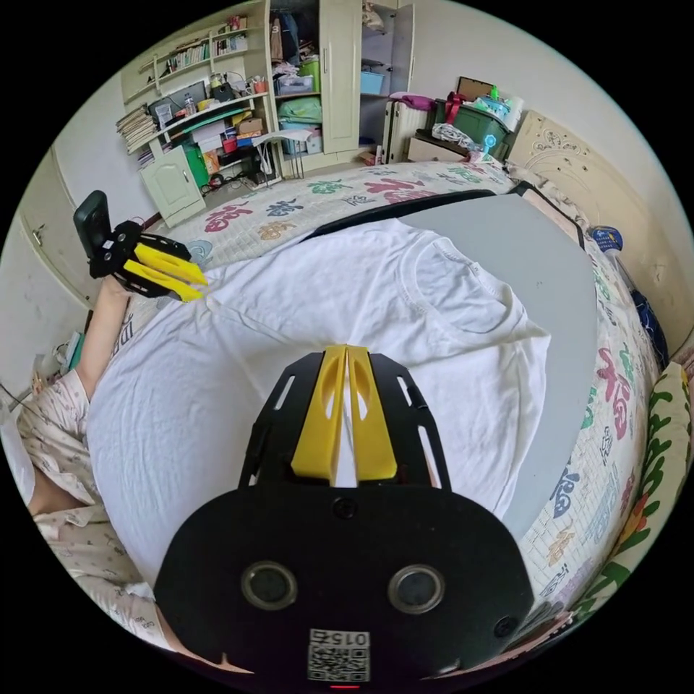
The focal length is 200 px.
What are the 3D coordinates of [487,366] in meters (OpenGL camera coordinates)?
(0.153, -0.012, -0.187)

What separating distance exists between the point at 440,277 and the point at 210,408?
321mm

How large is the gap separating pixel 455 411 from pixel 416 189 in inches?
23.01

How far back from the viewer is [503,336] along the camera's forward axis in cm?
20.7

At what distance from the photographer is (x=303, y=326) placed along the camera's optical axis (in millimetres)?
216

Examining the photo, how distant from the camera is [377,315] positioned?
0.222 metres

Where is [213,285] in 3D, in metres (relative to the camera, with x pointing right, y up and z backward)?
(-0.190, 0.100, -0.250)

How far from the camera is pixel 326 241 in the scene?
26.8cm

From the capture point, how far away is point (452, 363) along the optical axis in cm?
19.1

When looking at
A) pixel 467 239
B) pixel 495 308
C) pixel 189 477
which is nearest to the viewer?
pixel 189 477

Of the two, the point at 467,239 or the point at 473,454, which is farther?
the point at 467,239

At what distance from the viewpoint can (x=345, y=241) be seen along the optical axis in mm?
268

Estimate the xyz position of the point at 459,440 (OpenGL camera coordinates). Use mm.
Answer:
(107, -79, -163)

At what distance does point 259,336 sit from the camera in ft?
0.689

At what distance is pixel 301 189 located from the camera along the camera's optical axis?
16.97 inches

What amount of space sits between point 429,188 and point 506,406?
0.607 metres

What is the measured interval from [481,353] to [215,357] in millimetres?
293

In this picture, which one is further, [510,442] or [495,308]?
[495,308]

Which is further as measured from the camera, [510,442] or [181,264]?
[181,264]

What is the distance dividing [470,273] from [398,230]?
129 mm

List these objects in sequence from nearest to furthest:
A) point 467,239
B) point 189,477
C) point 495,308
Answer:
point 189,477 < point 495,308 < point 467,239

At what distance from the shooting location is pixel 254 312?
0.224 meters

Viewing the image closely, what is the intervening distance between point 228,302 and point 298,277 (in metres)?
0.097
